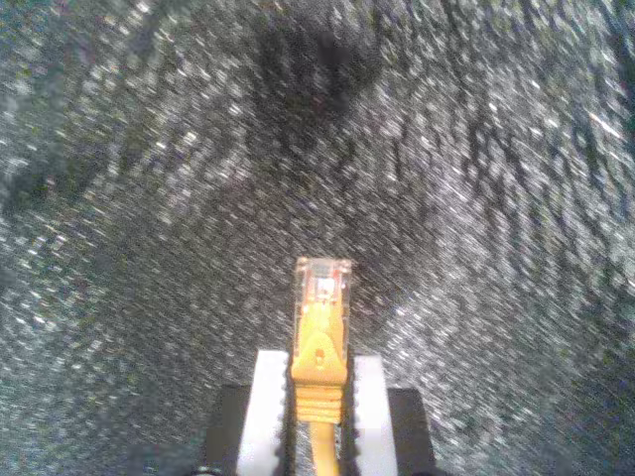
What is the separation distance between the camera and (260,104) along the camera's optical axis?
34.2 cm

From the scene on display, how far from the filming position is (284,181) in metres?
0.345

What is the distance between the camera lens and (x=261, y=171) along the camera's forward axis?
34.5 centimetres

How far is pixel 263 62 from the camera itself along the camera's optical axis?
33.9 cm

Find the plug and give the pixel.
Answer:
[322,292]

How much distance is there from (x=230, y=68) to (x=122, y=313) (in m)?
0.154

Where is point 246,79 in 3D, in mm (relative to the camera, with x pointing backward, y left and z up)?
(-340, 44, 88)

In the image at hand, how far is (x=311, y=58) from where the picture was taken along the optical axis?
339 millimetres

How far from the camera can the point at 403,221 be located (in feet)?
1.134

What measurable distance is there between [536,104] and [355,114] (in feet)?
0.329

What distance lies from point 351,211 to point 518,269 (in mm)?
100

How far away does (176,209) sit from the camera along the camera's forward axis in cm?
34.7

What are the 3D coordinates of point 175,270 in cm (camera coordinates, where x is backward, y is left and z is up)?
(-35.0, 8.7, -2.0)

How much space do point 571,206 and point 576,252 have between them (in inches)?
1.03

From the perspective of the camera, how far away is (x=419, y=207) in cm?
34.5
